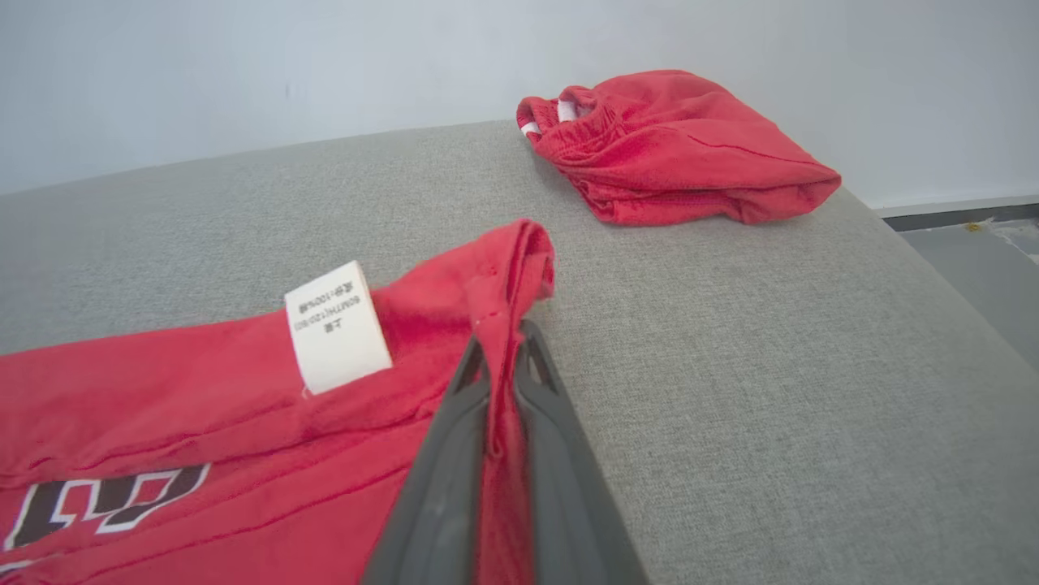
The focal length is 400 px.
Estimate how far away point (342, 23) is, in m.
0.418
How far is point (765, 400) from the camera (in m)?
0.163
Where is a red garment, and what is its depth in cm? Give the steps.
Position in the image: (672, 157)
Opposite edges: (535, 150), (797, 145)
Size in the image = sqrt((797 - 535)^2 + (150 - 145)^2) = 262 px
Real size ≈ 15.3 cm
Distance = focal length * real size / size in the image = 400 * 15.3 / 262 = 23.4 cm
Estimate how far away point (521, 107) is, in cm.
29.6
